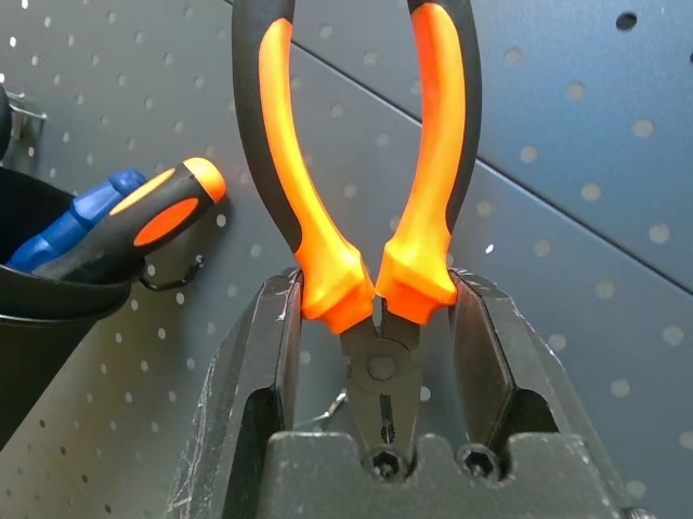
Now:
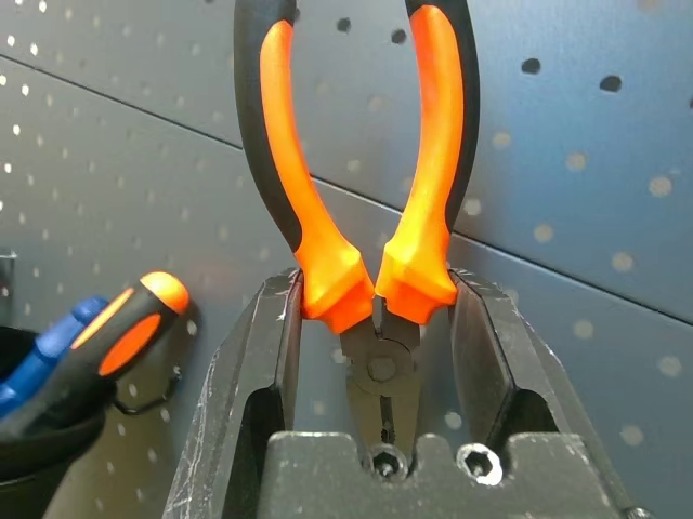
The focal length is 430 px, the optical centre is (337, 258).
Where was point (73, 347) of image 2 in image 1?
[109, 214]
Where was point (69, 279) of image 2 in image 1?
[100, 151]
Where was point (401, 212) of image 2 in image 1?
hidden
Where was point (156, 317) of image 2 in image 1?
[194, 200]
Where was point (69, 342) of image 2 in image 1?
[106, 208]
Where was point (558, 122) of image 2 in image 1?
[636, 84]
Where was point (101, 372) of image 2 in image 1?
[135, 242]
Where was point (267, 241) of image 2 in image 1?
[314, 149]
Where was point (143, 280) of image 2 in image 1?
[186, 163]
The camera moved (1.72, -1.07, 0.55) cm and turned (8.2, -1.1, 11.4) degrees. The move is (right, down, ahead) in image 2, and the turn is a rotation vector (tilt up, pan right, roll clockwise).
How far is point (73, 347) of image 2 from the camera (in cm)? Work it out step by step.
Match in image 1: (109, 214)
Lens distortion: small
Without the rotation = (109, 214) rotated by (-8.2, 1.1, -11.4) degrees = (121, 320)
Shift in x = 121 - 73 = 48 px
Pixels from centre = 121 - 337 = -216 px
Depth = (focal length · move right - pixels from centre · move ahead) / shift = (430 · 1.72 - (-216) · 0.55) / 48 = (739.6 - (-118.8)) / 48 = 858.4 / 48 = 17.9 cm
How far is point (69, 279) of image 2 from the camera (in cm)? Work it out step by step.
Match in image 1: (100, 151)
Lens distortion: small
Without the rotation = (100, 151) rotated by (-8.2, 1.1, -11.4) degrees = (105, 261)
Shift in x = 105 - 69 = 36 px
Pixels from centre = 105 - 337 = -232 px
Depth = (focal length · move right - pixels from centre · move ahead) / shift = (430 · 1.72 - (-232) · 0.55) / 36 = (739.6 - (-127.6)) / 36 = 867.2 / 36 = 24.1 cm
